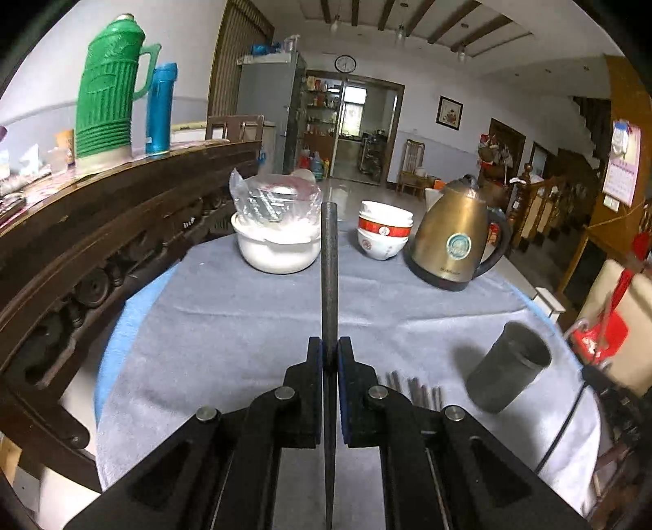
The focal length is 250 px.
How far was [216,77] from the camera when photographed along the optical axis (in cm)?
162.8

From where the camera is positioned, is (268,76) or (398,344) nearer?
(398,344)

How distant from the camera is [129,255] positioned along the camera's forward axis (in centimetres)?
31.4

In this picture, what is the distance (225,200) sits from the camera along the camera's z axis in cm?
65.4

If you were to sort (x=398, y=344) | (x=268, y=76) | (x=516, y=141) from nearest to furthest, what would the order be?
1. (x=398, y=344)
2. (x=268, y=76)
3. (x=516, y=141)

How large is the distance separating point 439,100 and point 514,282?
11.384 ft

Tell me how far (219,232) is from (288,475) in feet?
1.870

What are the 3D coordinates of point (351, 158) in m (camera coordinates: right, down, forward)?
(0.493, -2.299, 4.350)

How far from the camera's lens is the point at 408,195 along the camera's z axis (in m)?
4.034

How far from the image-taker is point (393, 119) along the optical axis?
3.630 metres

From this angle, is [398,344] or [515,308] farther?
[515,308]

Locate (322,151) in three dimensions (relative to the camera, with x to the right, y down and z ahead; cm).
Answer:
(-5.2, -221.9, 394.4)

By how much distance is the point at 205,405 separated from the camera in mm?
219

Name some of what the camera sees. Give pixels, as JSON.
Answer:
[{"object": "dark chopstick", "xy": [329, 269]}]

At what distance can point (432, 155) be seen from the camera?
3836 mm

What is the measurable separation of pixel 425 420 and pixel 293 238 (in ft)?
1.137

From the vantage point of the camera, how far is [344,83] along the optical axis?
3.352 metres

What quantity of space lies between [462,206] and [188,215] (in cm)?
56.0
